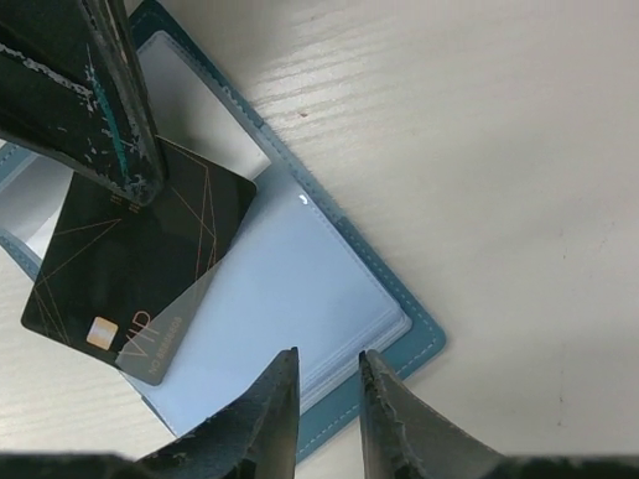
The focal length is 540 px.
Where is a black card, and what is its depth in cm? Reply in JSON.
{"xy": [133, 256], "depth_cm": 18.2}
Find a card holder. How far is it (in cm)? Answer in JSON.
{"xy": [348, 306], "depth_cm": 18.3}
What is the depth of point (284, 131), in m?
0.191
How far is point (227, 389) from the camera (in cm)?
19.3
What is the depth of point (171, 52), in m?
0.189
